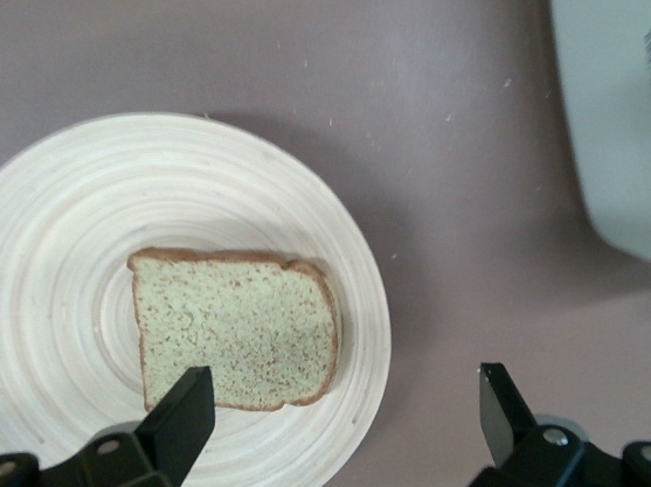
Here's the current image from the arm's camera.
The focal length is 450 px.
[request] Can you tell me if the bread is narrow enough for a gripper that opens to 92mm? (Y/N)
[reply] N.
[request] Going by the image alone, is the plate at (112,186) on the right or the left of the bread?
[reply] left
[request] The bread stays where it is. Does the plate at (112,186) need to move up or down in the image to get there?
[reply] down
